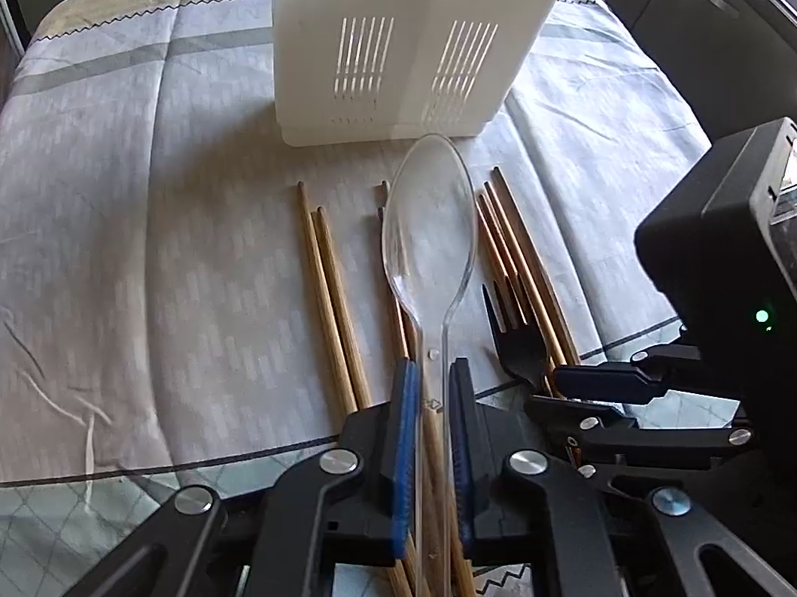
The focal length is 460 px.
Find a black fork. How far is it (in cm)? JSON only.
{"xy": [518, 346], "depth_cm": 23.2}
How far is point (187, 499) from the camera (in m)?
0.065
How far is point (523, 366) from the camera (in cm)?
22.8
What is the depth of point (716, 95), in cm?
73.4
